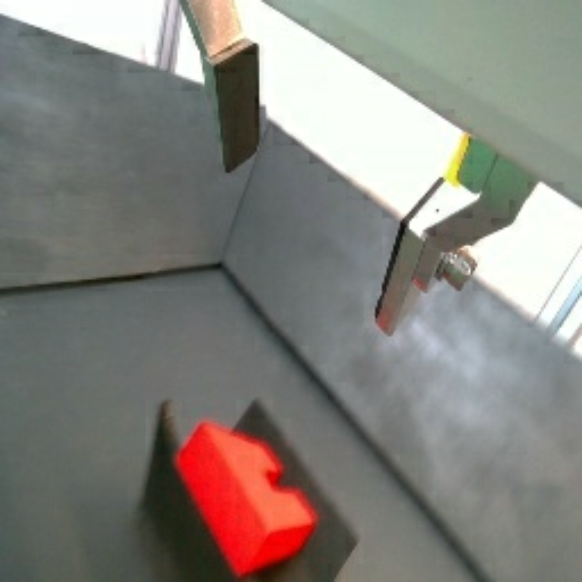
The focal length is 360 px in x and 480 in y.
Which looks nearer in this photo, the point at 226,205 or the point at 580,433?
the point at 580,433

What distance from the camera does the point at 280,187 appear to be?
0.543 meters

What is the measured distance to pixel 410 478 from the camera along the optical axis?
0.362m

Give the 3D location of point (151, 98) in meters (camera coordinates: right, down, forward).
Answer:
(-0.171, -0.188, 0.455)

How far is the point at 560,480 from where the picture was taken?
33.5 centimetres

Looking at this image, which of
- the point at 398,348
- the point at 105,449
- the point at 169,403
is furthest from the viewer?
the point at 398,348

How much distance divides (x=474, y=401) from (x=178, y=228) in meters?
0.385

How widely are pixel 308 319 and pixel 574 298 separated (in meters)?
0.316

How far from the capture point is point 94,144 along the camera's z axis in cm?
40.0

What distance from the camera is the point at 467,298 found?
0.420 metres

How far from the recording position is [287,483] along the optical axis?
285mm

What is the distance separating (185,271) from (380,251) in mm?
262

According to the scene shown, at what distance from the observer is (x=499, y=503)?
33.8 centimetres

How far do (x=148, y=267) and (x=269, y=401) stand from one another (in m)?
0.195

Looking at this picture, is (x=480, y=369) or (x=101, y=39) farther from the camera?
(x=101, y=39)

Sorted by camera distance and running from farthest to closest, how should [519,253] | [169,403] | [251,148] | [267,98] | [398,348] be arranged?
[267,98], [519,253], [398,348], [169,403], [251,148]

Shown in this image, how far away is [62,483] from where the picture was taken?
0.801 ft

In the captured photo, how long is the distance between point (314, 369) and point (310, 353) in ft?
0.054

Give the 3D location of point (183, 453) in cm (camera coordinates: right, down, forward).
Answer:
(-6.0, 7.1, 20.9)

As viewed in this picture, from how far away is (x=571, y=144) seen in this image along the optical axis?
57 mm

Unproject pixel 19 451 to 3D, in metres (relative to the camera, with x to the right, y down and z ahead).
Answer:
(-0.186, 0.083, 0.248)

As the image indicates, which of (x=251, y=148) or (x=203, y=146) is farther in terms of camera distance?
(x=203, y=146)

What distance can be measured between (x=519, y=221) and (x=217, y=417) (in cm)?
43.5
